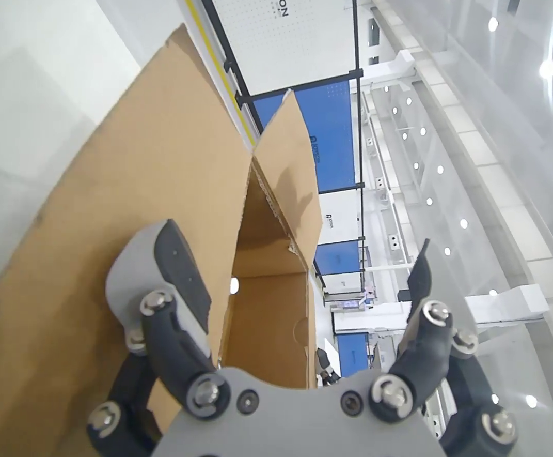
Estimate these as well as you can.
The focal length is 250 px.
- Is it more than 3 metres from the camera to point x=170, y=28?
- No
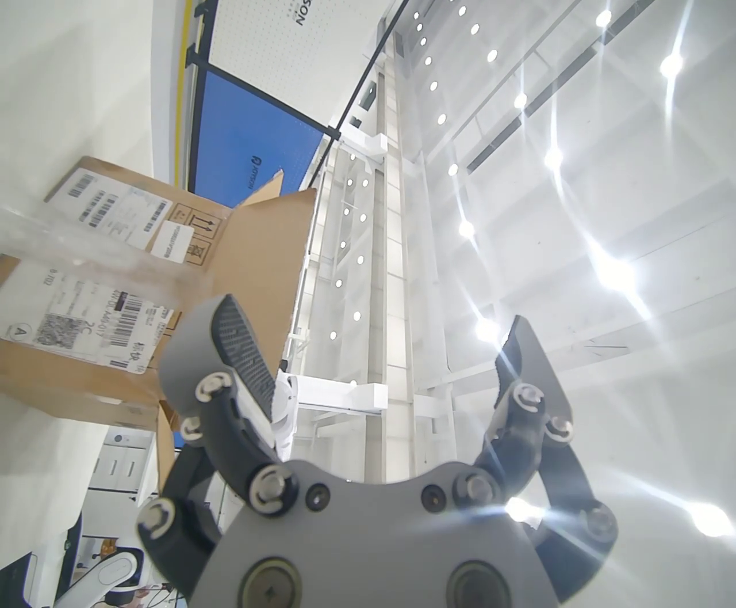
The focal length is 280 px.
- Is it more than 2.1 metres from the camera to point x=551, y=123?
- Yes
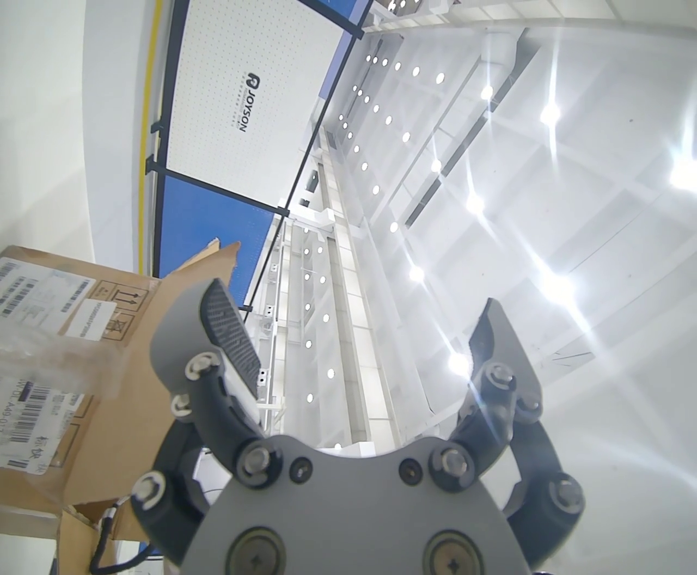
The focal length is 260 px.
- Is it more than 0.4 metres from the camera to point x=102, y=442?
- No
